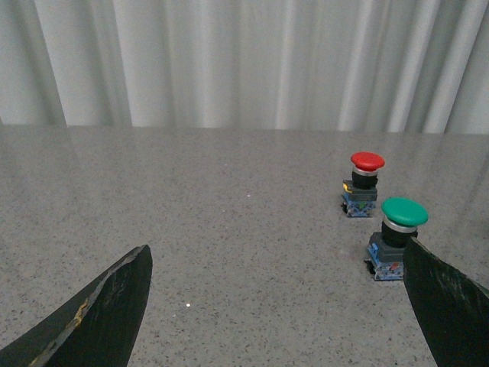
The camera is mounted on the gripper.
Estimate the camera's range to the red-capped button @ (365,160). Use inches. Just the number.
14.0
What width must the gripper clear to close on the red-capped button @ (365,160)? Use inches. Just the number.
1.5
